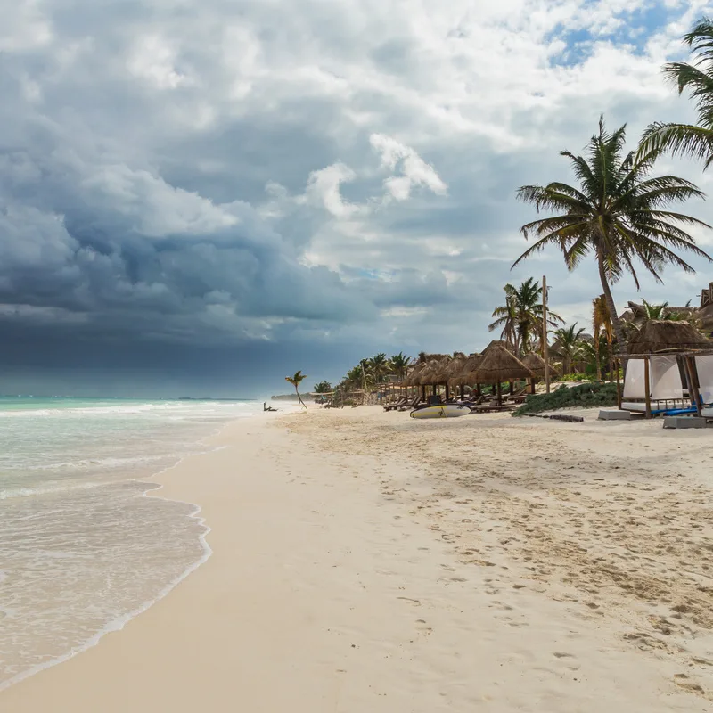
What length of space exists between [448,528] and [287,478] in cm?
474

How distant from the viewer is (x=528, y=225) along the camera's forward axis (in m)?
24.0

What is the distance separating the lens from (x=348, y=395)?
75188 mm

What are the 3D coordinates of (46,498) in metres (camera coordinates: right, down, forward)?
(-5.08, 2.33, 8.37)

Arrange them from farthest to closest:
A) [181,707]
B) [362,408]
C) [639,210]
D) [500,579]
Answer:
[362,408] > [639,210] > [500,579] > [181,707]

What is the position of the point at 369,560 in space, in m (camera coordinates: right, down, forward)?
(0.12, 1.90, 4.75)

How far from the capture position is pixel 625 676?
2752 millimetres

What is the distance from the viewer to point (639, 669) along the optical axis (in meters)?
2.81

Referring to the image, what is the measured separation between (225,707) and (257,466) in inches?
365

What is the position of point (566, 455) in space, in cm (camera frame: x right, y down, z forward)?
(414, 196, 1005)

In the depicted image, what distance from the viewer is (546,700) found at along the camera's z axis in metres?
2.57

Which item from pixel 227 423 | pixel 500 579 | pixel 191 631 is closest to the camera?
pixel 191 631

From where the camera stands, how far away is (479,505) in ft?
21.7

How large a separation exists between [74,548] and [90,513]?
5.93ft

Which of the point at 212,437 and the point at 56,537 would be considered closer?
the point at 56,537

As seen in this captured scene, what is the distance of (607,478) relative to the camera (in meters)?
7.92

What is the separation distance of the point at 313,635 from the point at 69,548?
3666mm

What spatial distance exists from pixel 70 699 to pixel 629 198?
81.6 feet

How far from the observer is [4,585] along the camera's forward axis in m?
4.48

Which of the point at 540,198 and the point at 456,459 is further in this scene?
the point at 540,198

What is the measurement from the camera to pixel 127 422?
3431 cm

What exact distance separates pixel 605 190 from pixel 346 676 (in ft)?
79.1

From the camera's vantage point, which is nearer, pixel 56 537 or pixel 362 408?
pixel 56 537
